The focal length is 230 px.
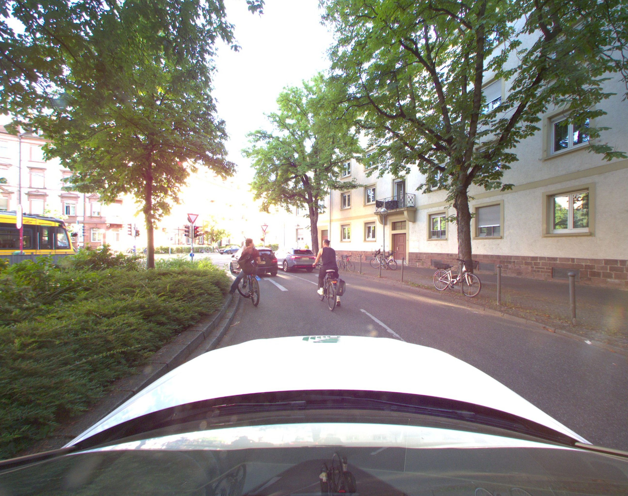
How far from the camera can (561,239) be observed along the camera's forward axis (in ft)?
29.1

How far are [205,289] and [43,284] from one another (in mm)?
2732

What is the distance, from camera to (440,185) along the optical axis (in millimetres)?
9646

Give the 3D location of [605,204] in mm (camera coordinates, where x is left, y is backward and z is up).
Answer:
(-9426, -7706, 1378)

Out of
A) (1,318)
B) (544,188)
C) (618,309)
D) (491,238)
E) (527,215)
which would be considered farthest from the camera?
(491,238)

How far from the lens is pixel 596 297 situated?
21.0 ft

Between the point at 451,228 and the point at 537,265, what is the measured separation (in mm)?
4528

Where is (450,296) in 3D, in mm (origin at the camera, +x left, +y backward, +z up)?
(-3989, -7090, -1471)

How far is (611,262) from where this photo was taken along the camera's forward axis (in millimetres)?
7533

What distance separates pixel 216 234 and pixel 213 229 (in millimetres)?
1331

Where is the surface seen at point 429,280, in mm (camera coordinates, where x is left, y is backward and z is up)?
(-4742, -10063, -1420)

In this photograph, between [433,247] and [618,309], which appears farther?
[433,247]

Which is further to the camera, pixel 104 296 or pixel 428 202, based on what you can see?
pixel 428 202

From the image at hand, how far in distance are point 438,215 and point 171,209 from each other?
14.4 meters

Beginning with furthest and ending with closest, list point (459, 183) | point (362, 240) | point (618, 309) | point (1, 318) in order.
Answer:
point (362, 240) > point (459, 183) > point (618, 309) > point (1, 318)

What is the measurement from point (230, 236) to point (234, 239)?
11416mm

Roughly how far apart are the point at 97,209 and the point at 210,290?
4268 centimetres

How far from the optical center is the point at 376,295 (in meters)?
7.48

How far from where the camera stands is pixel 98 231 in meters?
31.8

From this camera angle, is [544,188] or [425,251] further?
[425,251]

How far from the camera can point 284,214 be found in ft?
93.9

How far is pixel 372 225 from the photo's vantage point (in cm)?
1969

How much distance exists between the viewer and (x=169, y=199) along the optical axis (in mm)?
10033
